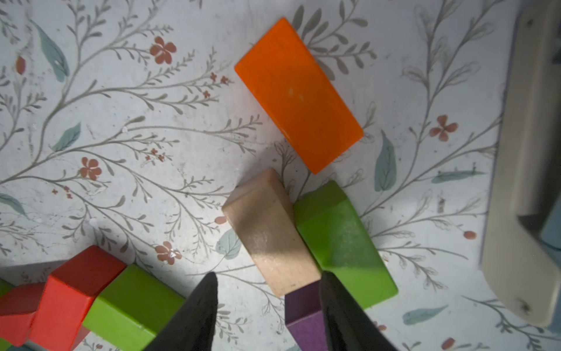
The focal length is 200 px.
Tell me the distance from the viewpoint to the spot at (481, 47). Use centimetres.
10.3 centimetres.
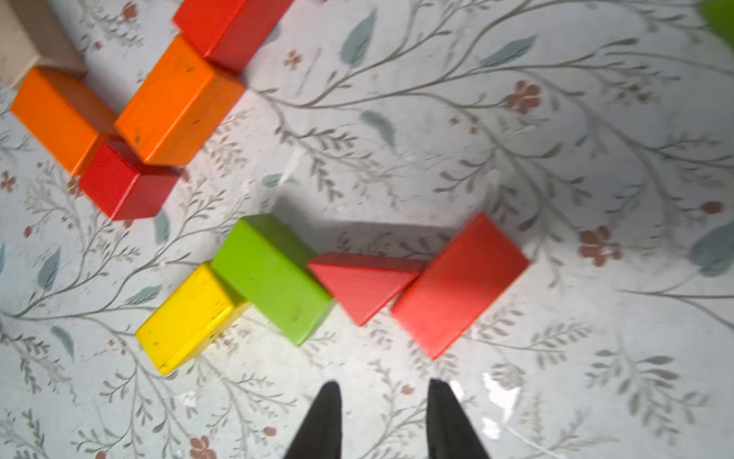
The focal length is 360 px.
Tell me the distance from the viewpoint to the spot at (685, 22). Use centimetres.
14.9 centimetres.
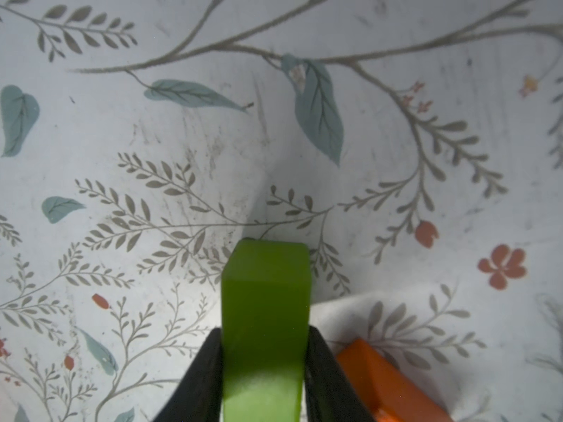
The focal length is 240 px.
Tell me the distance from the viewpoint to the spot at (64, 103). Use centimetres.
9.3 centimetres.
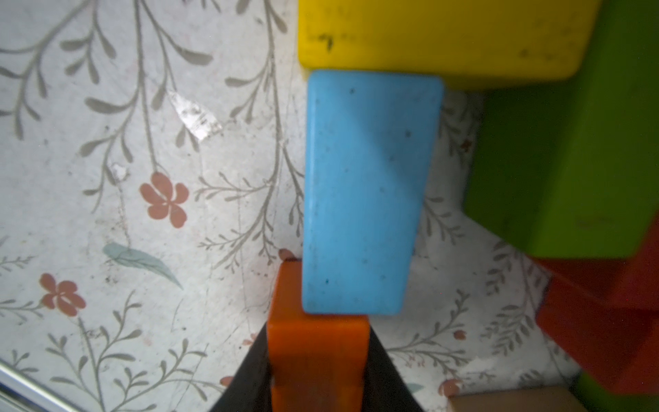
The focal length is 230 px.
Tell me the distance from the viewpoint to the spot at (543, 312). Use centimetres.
10.0 centimetres.
